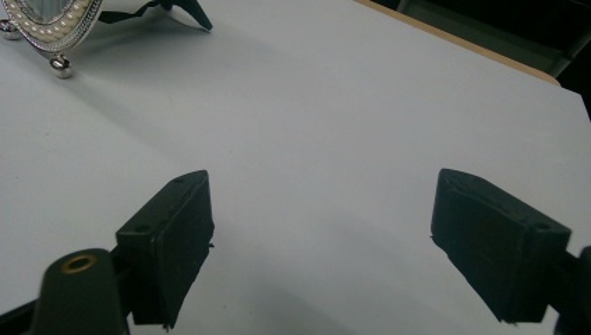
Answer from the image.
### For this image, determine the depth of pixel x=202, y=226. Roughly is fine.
around 85 mm

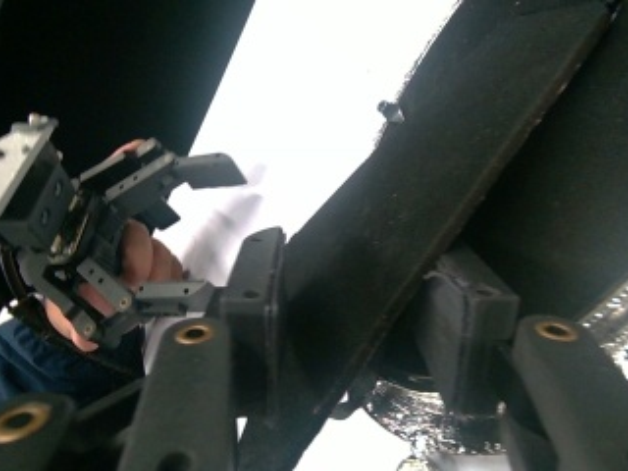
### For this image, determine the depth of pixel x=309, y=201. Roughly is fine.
around 211 mm

